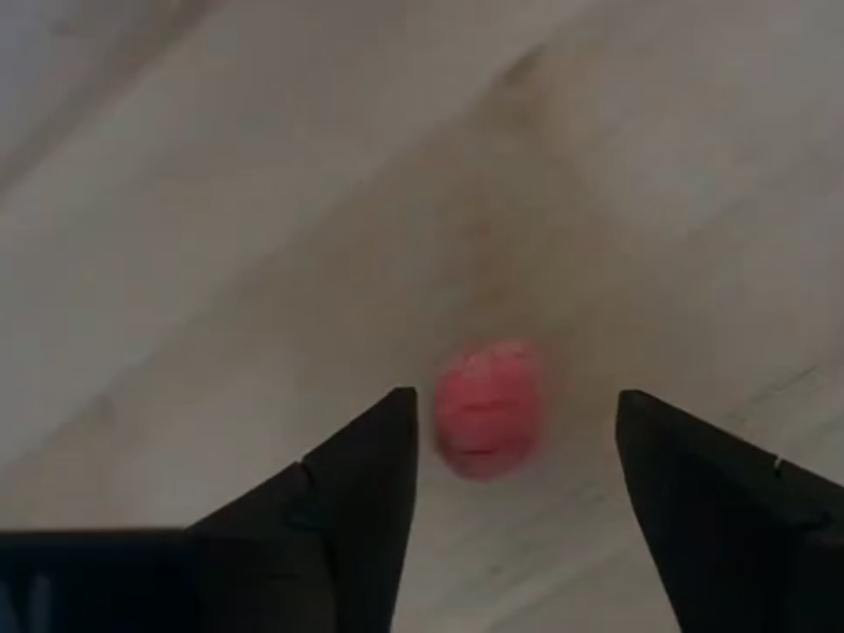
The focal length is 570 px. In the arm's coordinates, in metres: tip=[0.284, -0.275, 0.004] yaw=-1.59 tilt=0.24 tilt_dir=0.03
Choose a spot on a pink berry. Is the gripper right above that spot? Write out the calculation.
Pink berry: at (489, 408)
Where the gripper would land: (518, 418)
Error right in the image ≈ -0.006 m
Error up in the image ≈ 0.002 m
Image right, in the arm's axes = (cos(yaw), sin(yaw)) = (cos(-1.59), sin(-1.59)) = (-0.019, -1.000)
Image up, in the arm's axes = (-sin(yaw), cos(yaw)) = (1.000, -0.019)
Move = error right × image right + error up × image up = -0.006 × (-0.019, -1.000) + 0.002 × (1.000, -0.019) = (0.002, 0.006) m
Target = tip + move = (0.284, -0.275) + (0.002, 0.006) = (0.286, -0.269) m
Distance to move = √(0.002² + 0.006²) = 0.006 m
Lined up (within 0.02 m)? 0.006 < 0.02, so yes
